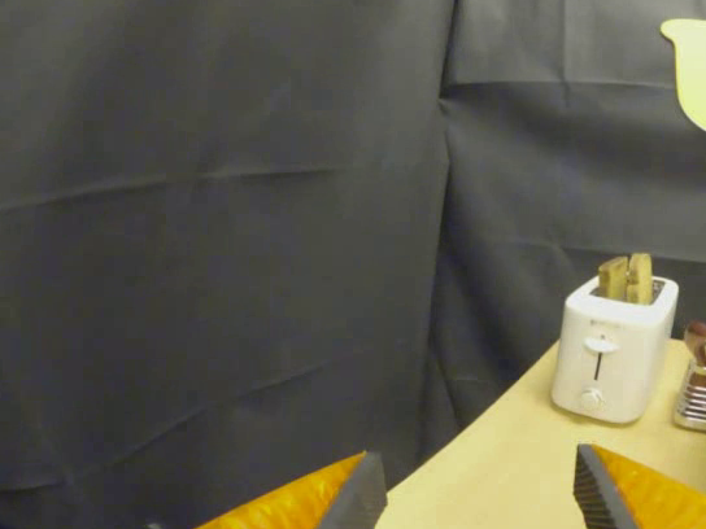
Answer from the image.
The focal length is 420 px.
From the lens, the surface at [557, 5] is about 70.1 cm away.
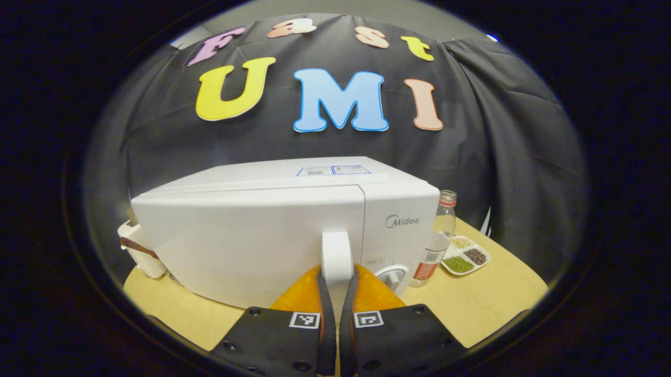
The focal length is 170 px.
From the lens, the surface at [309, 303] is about 8.0 cm away.
